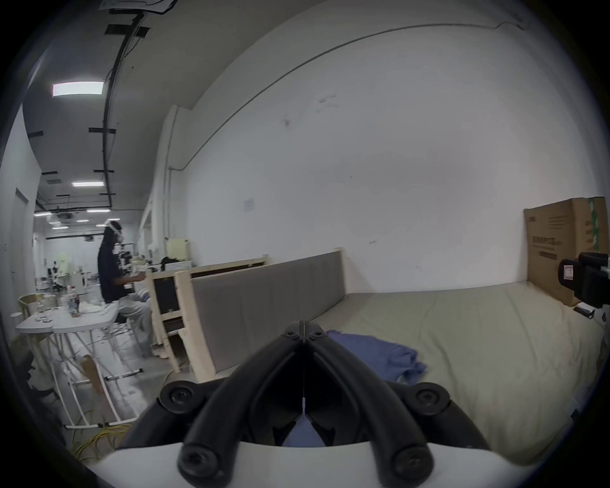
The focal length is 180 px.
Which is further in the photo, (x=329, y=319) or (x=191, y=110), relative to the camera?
(x=191, y=110)

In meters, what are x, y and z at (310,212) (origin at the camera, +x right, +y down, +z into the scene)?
(0.045, -0.297, 1.623)

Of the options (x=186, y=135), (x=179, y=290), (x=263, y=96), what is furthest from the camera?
(x=186, y=135)

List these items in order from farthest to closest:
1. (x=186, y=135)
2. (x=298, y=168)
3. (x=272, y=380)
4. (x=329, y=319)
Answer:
1. (x=186, y=135)
2. (x=298, y=168)
3. (x=329, y=319)
4. (x=272, y=380)

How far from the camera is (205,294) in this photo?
0.525 meters

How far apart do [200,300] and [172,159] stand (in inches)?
188.96

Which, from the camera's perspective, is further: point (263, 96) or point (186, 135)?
point (186, 135)

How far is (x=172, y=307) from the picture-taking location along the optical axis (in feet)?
3.598

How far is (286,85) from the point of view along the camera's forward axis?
1.700 meters

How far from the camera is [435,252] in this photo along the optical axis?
3.447 feet

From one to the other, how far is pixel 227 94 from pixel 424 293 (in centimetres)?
416.4

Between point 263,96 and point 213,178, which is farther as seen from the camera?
point 213,178

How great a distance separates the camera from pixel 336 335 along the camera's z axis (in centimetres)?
69.6

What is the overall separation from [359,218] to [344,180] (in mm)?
344

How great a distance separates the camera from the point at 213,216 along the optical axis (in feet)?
8.757

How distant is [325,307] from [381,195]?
90.7cm

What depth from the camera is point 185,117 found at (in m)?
3.510

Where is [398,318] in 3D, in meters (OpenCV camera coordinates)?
(0.472, 0.371, 0.784)

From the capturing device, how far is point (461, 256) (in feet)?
3.078

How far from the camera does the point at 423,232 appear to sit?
1.095m

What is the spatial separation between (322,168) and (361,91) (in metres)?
0.881

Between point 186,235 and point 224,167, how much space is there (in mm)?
2078

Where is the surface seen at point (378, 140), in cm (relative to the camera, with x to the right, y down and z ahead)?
(58.8, -83.6, 121.2)
